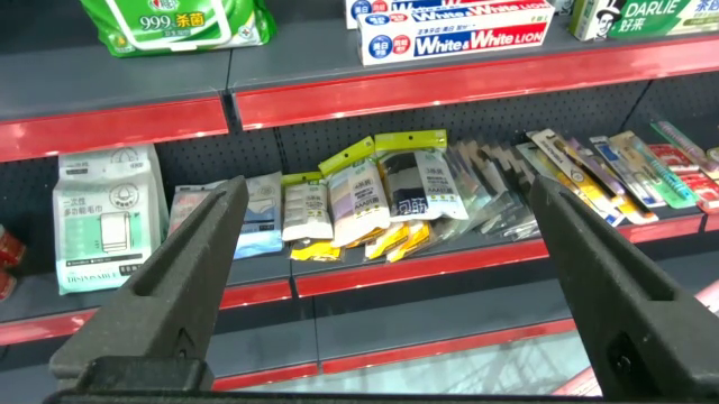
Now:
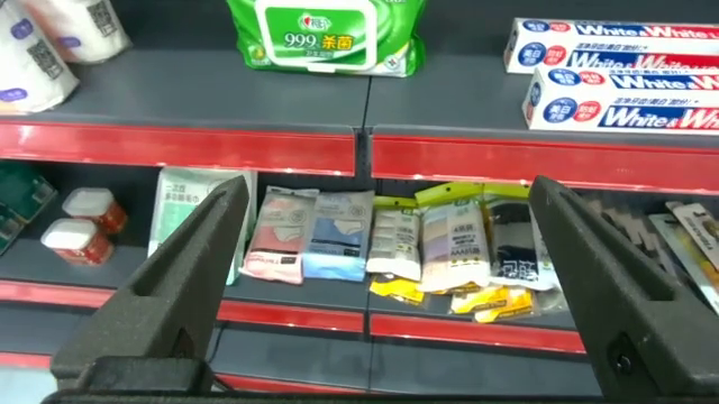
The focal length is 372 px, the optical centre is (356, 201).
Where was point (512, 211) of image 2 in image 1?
[400, 160]
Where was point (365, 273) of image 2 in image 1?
[283, 243]
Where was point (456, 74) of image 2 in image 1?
[306, 37]
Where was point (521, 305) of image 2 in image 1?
[422, 237]
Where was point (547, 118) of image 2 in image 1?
[373, 55]
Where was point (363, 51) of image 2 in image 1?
[216, 24]
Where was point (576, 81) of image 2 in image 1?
[386, 21]
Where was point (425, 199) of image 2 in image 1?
[328, 169]
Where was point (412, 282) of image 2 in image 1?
[327, 241]
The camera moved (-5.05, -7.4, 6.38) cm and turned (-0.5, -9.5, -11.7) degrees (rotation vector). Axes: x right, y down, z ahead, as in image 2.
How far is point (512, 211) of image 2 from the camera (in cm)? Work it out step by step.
Same point in image 1: (400, 160)
Lens distortion: small
Without the rotation = (400, 160) rotated by (0.5, 9.5, 11.7) degrees = (472, 172)
Disparity in x = 472 - 512 = -40 px
Pixels from centre = 472 - 356 = 116 px
Depth = (focal length * move right - pixels from centre * move ahead) / disparity = (372 * (-5.05) - 116 * 6.38) / (-40) = (-1878.6 - 740.08) / (-40) = -2618.68 / (-40) = 65.5 cm
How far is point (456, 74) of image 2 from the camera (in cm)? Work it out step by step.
Same point in image 1: (306, 37)
Lens distortion: small
Without the rotation = (306, 37) rotated by (0.5, 9.5, 11.7) degrees = (402, 33)
Disparity in x = 402 - 456 = -54 px
Pixels from centre = 402 - 356 = 46 px
Depth = (focal length * move right - pixels from centre * move ahead) / disparity = (372 * (-5.05) - 46 * 6.38) / (-54) = (-1878.6 - 293.48) / (-54) = -2172.08 / (-54) = 40.2 cm
